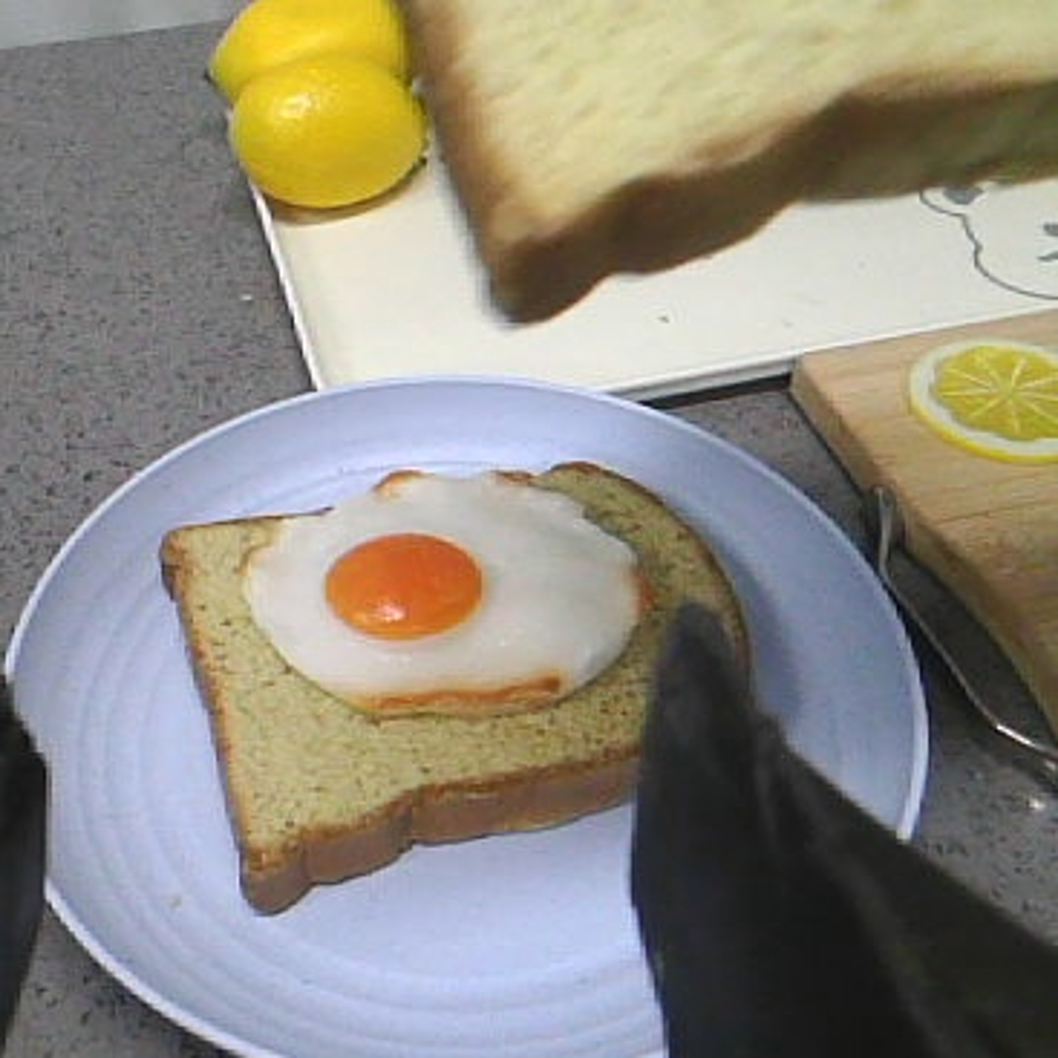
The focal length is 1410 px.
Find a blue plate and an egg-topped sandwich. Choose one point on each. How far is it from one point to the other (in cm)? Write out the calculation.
Blue plate: at (168, 909), depth ≈ 32.3 cm
Egg-topped sandwich: at (439, 661), depth ≈ 34.4 cm
Difference in the image plane ≈ 8.2 cm
Depth difference = 34.4 - 32.3 = 2.1 cm
Total distance = √(difference in the image plane² + depth difference²) = √(8.2² + 2.1²) = 8.5 cm
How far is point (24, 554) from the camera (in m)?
0.43
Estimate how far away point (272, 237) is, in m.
0.53
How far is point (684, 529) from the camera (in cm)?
38.7
